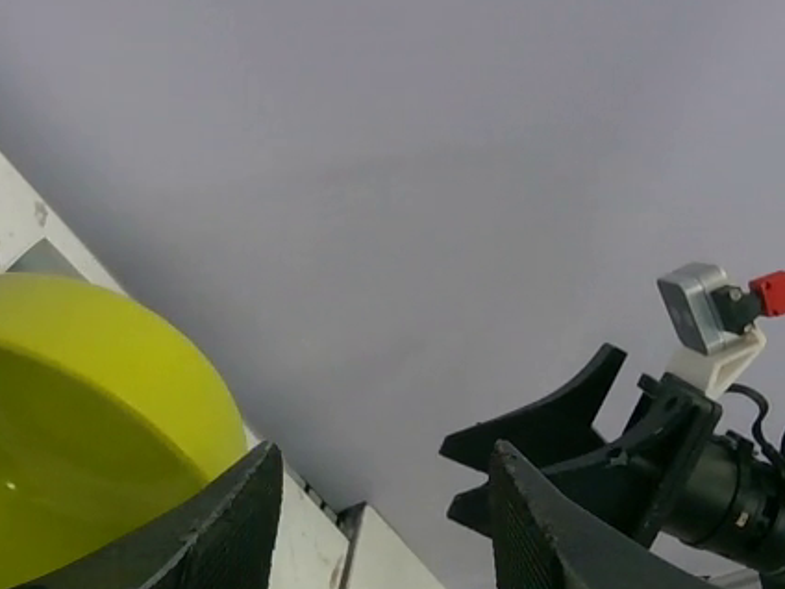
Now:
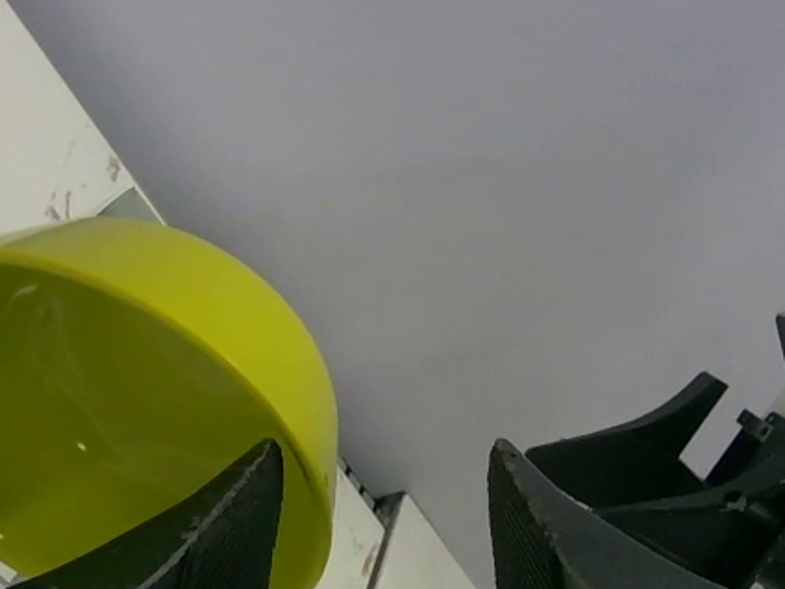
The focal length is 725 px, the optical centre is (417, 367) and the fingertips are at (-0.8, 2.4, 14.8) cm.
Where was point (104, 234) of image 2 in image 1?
[9, 292]
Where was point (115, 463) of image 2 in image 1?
[46, 500]
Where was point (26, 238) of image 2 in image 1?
out of view
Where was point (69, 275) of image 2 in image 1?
out of view
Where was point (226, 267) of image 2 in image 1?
[129, 307]
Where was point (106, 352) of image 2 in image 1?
[31, 397]
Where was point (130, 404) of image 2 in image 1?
[60, 442]
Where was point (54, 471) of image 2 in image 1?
out of view
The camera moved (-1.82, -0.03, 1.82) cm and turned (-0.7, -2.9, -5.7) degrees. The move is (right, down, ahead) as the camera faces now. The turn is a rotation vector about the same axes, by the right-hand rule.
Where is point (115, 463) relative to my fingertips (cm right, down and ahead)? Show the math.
Same point in image 1: (46, 500)
Lens distortion: small
Without the rotation = (46, 500) rotated by (0.7, 2.9, 5.7) degrees = (81, 453)
Shift in x = 81 - 115 = -34 px
Pixels from centre = 81 - 417 = -336 px
Depth = (focal length × move right - pixels from centre × move ahead) / shift = (725 × (-1.82) - (-336) × 1.82) / (-34) = (-1319.5 - (-611.52)) / (-34) = -707.98 / (-34) = 20.8 cm
Right of the camera = (x - centre x) × depth / focal length = (115 - 417) × 20.8 / 725 = -8.7 cm
Down from the camera = (y - centre y) × depth / focal length = (463 - 367) × 20.8 / 725 = 2.8 cm
Offset = (right, down, depth) - fingertips = (-8.7, 2.8, 20.8) - (-0.8, 2.4, 14.8) = (-7.9, 0.4, 6.0) cm
If I closed now, would that point be between the fingertips? no
